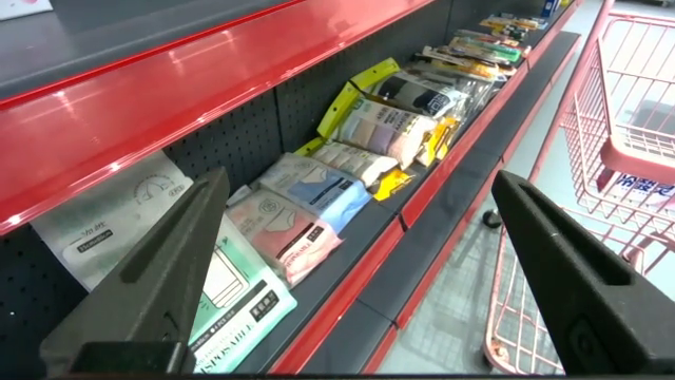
Input: depth of the spot at pixel <542, 27> relative to the spot at pixel <278, 65>, how much more
Output: 43.2 inches
Input: depth of the spot at pixel <547, 23> relative to the spot at pixel <500, 342>, how much more
Output: 17.5 inches
Input: depth of the spot at pixel <522, 150> relative to the spot at pixel <265, 102>, how much more
Output: 39.1 inches
Input: Need depth of the spot at pixel <294, 185> from the camera.
Output: 25.4 inches
